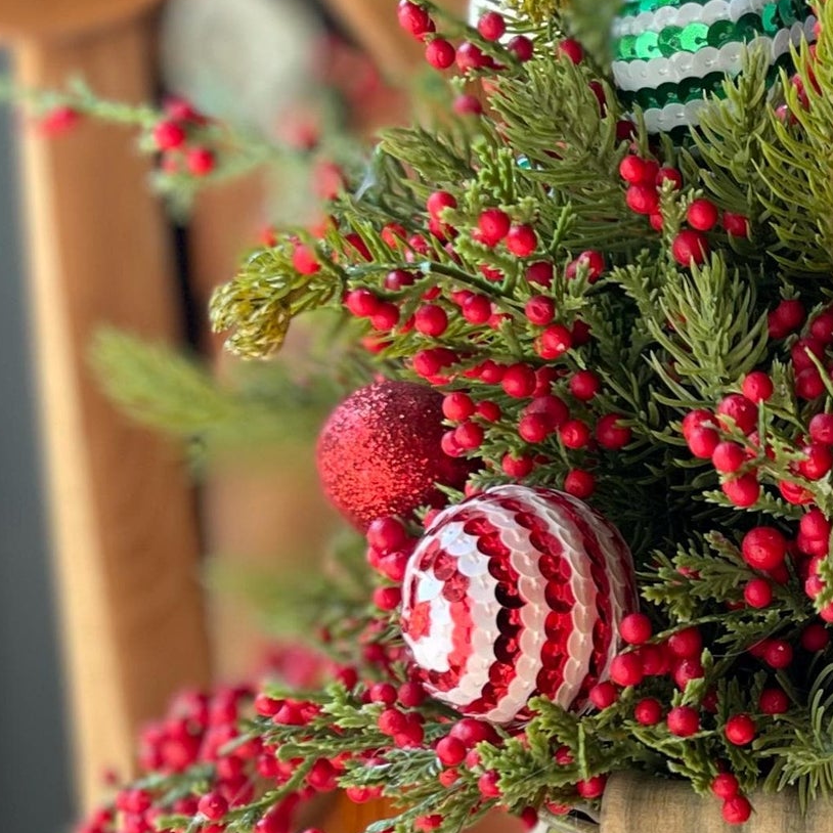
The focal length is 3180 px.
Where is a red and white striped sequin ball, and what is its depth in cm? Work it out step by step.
Location: (515, 602)
Edges: (426, 686), (602, 517)
Span in pixels = √((602 − 426)² + (686 − 517)²) = 244 px
Actual span ≈ 5.1 cm
Depth = focal length × actual span / span in pixels = 3180 × 5.1 / 244 = 66.5 cm
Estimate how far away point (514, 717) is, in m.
0.687
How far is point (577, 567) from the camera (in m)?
0.670
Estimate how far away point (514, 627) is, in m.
0.661
